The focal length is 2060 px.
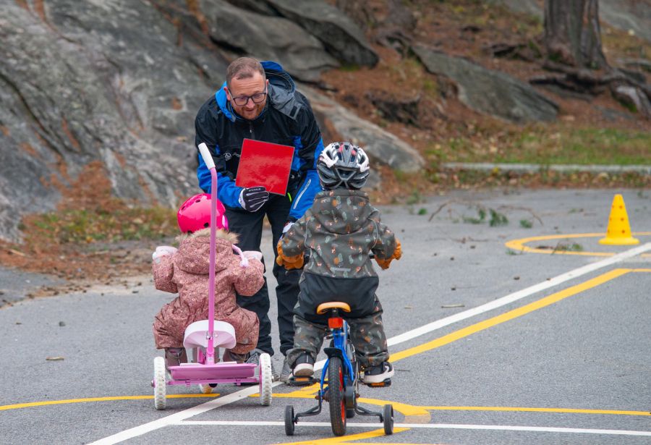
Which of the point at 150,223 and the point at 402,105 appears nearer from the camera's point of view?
the point at 150,223

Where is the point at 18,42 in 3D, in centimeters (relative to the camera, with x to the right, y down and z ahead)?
(-531, -312, 3569)

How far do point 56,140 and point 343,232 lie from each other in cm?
2214

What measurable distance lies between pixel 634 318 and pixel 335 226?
6821mm

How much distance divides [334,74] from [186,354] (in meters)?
37.8

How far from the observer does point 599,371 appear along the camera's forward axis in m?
13.8

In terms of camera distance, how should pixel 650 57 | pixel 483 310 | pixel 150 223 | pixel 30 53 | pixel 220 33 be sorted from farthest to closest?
1. pixel 650 57
2. pixel 220 33
3. pixel 30 53
4. pixel 150 223
5. pixel 483 310

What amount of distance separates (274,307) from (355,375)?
8.38 meters

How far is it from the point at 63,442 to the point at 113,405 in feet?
5.42

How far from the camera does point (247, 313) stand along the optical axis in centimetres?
1265

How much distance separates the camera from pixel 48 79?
3487 centimetres

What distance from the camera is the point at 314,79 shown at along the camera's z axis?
48.4 meters

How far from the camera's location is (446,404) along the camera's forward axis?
485 inches

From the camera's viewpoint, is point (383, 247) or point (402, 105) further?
point (402, 105)

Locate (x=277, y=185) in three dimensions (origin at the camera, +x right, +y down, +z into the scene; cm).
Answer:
(-32, -25, 1387)

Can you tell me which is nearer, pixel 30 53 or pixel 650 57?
pixel 30 53

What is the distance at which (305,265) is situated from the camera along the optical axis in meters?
11.2

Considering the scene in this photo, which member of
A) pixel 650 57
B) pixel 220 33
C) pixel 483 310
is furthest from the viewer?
pixel 650 57

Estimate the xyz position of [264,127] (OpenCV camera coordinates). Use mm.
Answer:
(-409, -635, 13812)

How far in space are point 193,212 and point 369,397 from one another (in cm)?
159

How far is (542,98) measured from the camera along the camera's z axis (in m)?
55.2

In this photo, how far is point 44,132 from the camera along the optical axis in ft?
108

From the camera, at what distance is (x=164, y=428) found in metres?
11.4
